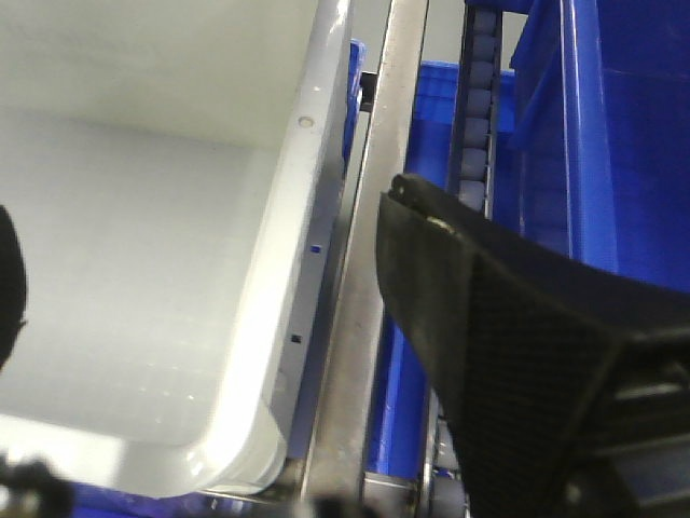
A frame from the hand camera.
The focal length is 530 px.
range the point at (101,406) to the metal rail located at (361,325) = 188 mm
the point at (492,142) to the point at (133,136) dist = 327 mm
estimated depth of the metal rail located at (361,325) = 383 mm
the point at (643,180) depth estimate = 465 mm
